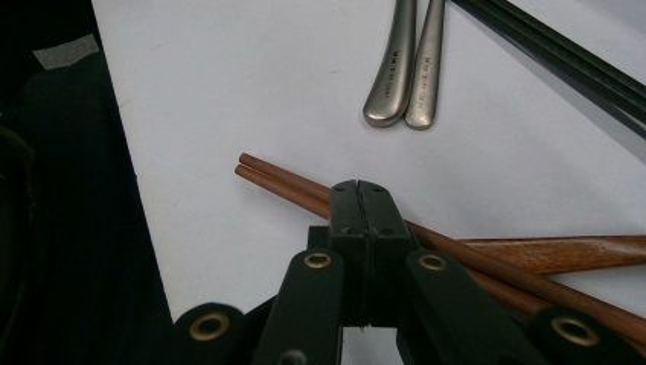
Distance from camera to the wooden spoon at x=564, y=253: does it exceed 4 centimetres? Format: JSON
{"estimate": true}
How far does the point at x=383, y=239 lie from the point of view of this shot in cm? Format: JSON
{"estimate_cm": 7.1}
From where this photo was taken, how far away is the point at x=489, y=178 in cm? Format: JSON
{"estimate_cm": 12.4}
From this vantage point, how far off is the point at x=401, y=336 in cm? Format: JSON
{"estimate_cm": 7.0}
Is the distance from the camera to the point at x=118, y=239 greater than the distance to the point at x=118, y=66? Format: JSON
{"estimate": true}
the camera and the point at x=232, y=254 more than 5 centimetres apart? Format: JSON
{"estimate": true}
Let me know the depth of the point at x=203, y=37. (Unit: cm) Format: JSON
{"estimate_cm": 19.5}
